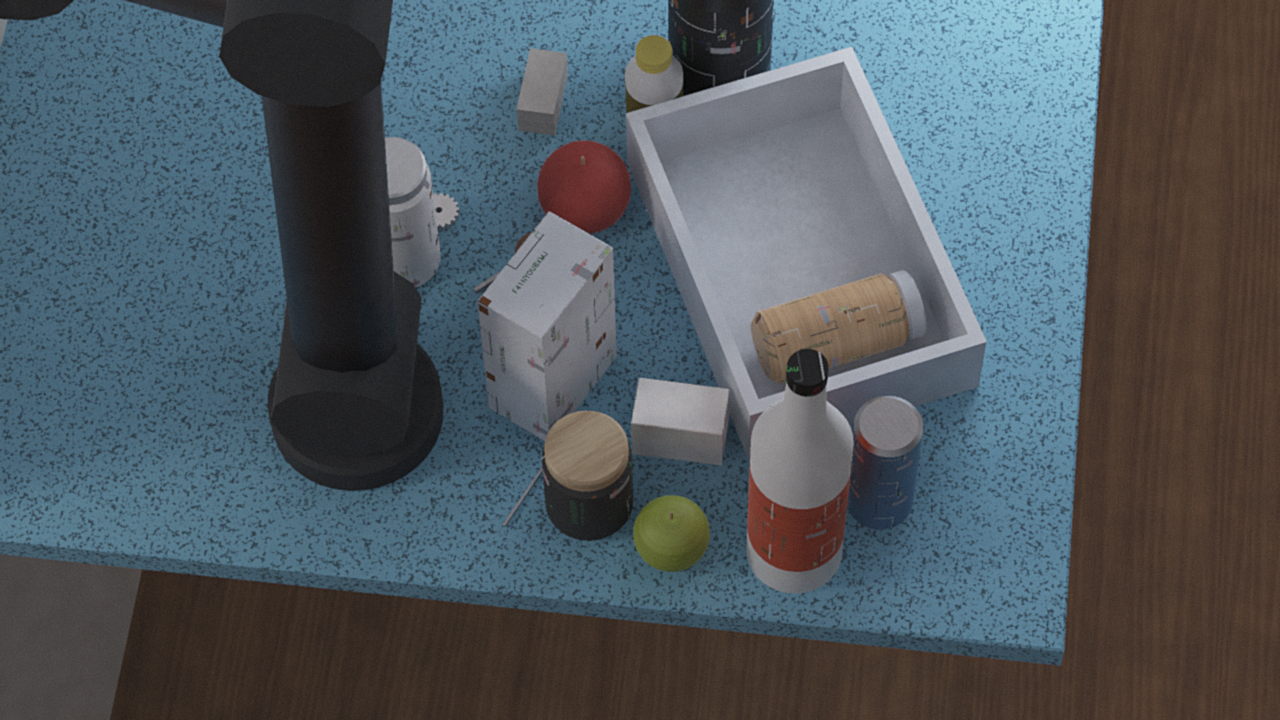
1. Tell me the distance between point (1014, 138) and the bottle seen at (799, 482). (Unit: m) A rough figure will do.
0.5 m
2. Compute the depth of the jar seen at (840, 323) in camera coordinates. (Unit: m) A rough figure will do.
2.6 m
3. What's the z-distance of the box seen at (680, 421) from the camera? (Unit: m) A rough figure will do.
2.5 m
